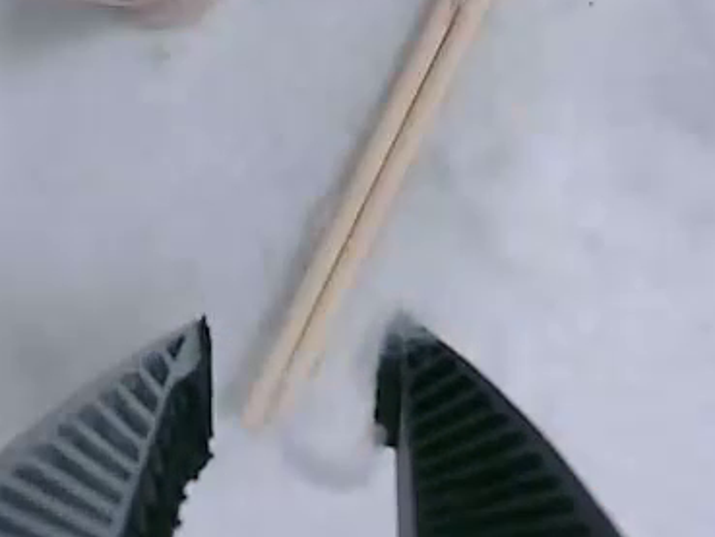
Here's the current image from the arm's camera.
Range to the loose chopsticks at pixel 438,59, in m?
About 0.216 m from the camera.

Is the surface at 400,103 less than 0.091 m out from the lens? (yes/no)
no

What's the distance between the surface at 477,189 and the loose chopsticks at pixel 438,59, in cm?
Estimated: 3.3 cm.

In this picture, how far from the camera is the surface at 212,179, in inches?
I'd estimate 9.0 in.

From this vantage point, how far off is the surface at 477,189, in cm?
Somewhere near 21.9 cm.

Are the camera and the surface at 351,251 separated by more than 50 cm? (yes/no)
no

